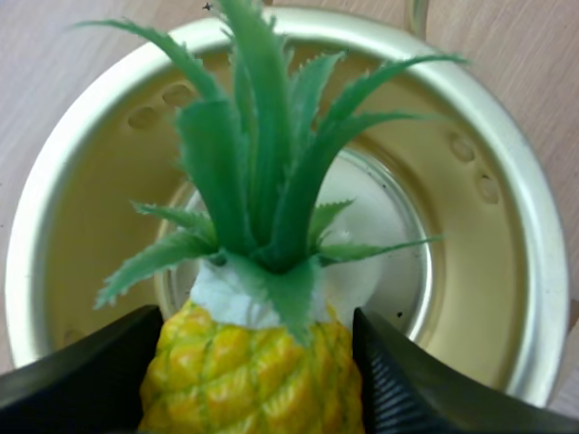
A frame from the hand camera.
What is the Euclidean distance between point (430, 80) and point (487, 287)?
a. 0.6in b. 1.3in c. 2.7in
c
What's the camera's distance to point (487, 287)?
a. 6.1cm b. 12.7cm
b
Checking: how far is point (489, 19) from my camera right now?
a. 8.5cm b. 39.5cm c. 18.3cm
c
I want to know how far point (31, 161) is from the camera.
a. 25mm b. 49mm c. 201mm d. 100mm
c
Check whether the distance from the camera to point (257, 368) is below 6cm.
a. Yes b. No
b
